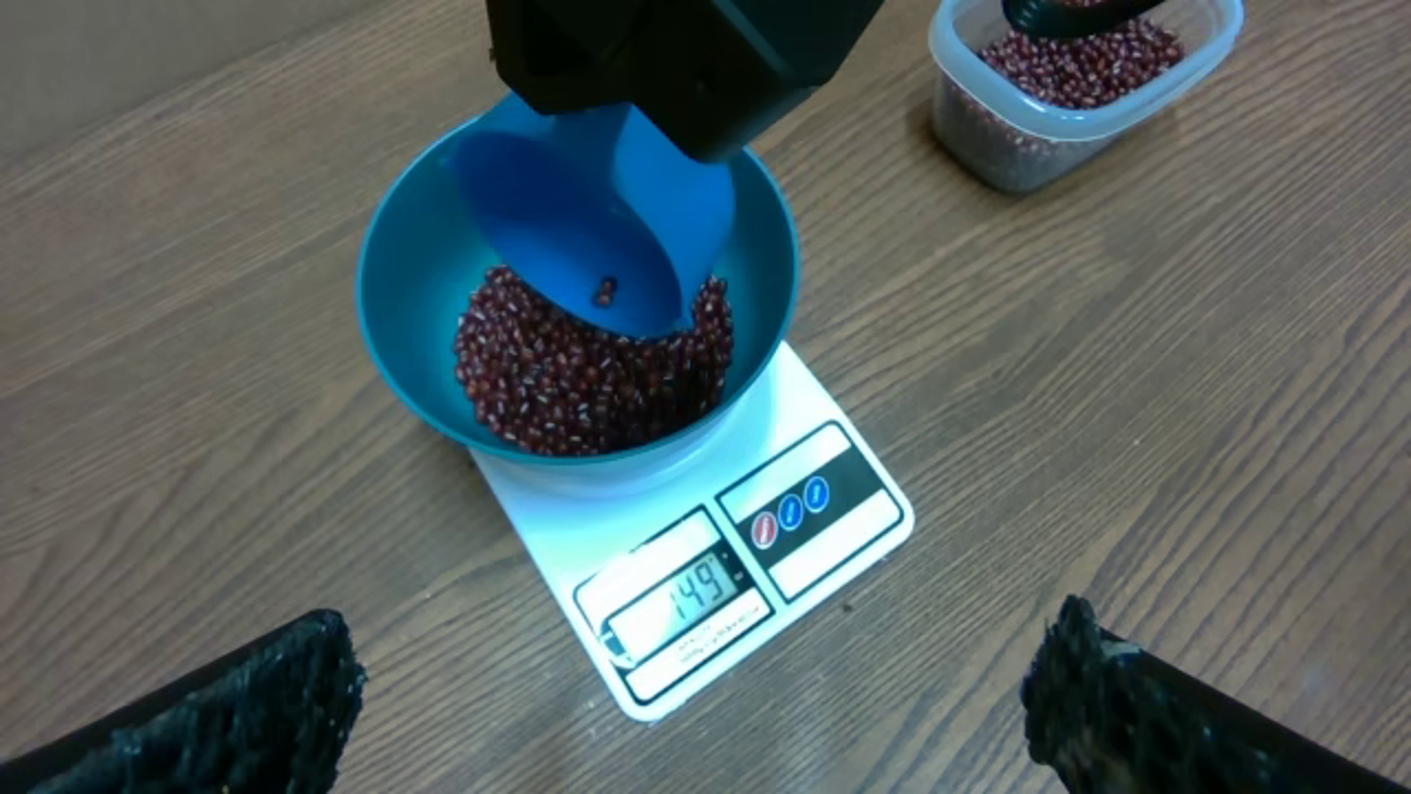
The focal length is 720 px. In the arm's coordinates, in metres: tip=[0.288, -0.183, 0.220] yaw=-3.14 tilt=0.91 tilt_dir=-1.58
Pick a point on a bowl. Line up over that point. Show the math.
Bowl: at (428, 254)
Going straight down, the gripper lands at: (698, 717)
Offset right in the image ≈ -0.118 m
Offset up in the image ≈ 0.177 m
Image right, in the arm's axes = (cos(yaw), sin(yaw)) = (cos(-3.14), sin(-3.14)) = (-1.000, -0.002)
Image up, in the arm's axes = (-sin(yaw), cos(yaw)) = (0.002, -1.000)
Move = offset right × image right + offset up × image up = -0.118 × (-1.000, -0.002) + 0.177 × (0.002, -1.000) = (0.118, -0.177) m
Target = tip + move = (0.288, -0.183) + (0.118, -0.177) = (0.406, -0.360) m
Distance to move = √(0.118² + (-0.177)²) = 0.213 m
Already lined up (within 0.02 m)? 0.213 ≥ 0.02, so no
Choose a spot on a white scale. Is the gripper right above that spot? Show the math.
White scale: at (697, 539)
Going straight down, the gripper lands at: (698, 717)
Offset right in the image ≈ -0.001 m
Offset up in the image ≈ 0.070 m
Image right, in the arm's axes = (cos(yaw), sin(yaw)) = (cos(-3.14), sin(-3.14)) = (-1.000, -0.002)
Image up, in the arm's axes = (-sin(yaw), cos(yaw)) = (0.002, -1.000)
Move = offset right × image right + offset up × image up = -0.001 × (-1.000, -0.002) + 0.070 × (0.002, -1.000) = (0.001, -0.070) m
Target = tip + move = (0.288, -0.183) + (0.001, -0.070) = (0.289, -0.253) m
Distance to move = √(0.001² + (-0.070)²) = 0.070 m
Lined up (within 0.02 m)? 0.070 ≥ 0.02, so no
